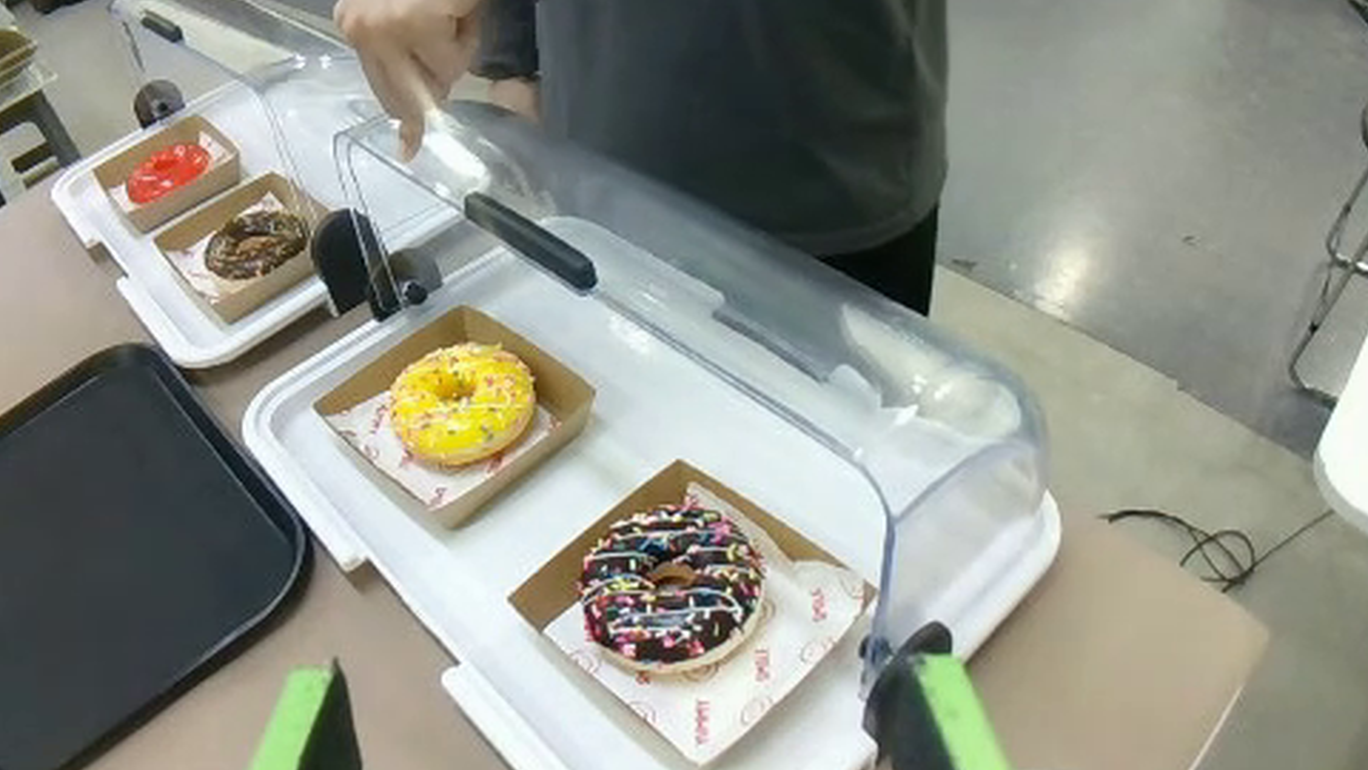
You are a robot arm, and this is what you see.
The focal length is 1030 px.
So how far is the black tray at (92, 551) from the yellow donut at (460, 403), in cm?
28cm
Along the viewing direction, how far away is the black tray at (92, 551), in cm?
63cm
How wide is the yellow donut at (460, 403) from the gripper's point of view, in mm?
89mm
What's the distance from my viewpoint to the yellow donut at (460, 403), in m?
0.62m
